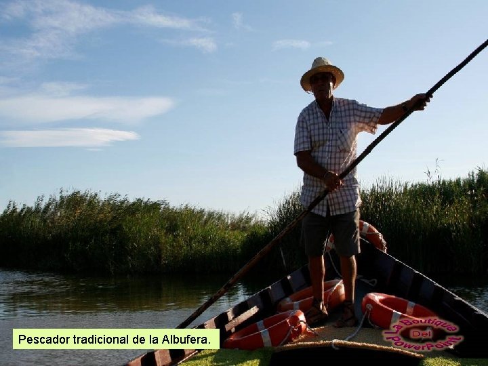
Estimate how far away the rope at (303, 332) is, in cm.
383.2
